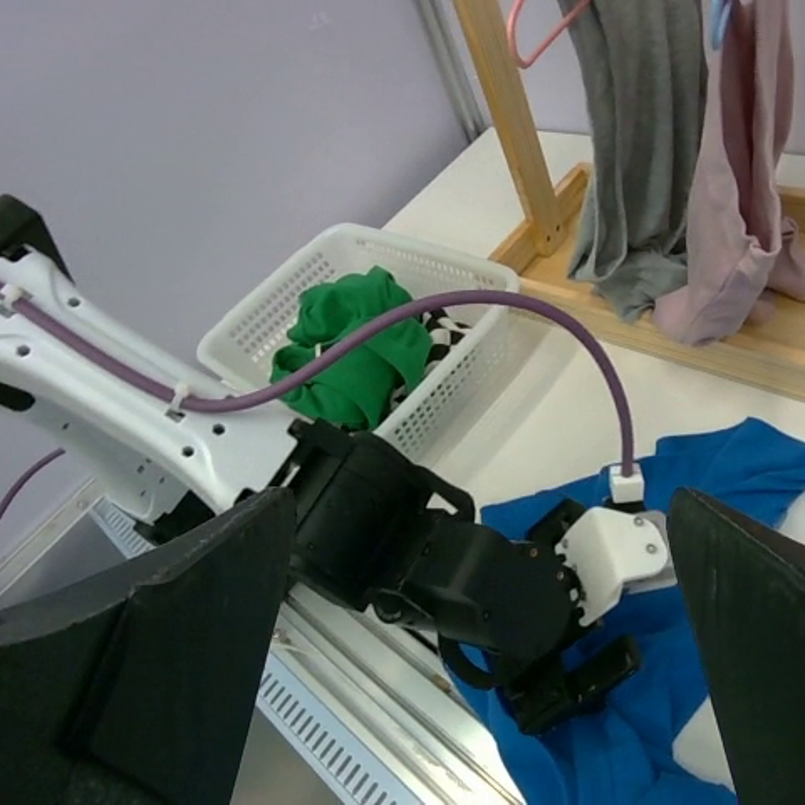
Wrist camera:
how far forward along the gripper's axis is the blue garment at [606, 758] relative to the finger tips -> 0.8 in forward.
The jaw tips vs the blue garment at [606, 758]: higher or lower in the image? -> In the image, the jaw tips appear higher than the blue garment at [606, 758].
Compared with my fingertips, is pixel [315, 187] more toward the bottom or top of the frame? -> Pixel [315, 187] is closer to the top edge than the fingertips.
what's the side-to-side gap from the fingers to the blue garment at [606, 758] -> About 3.2 in to the right, I think.
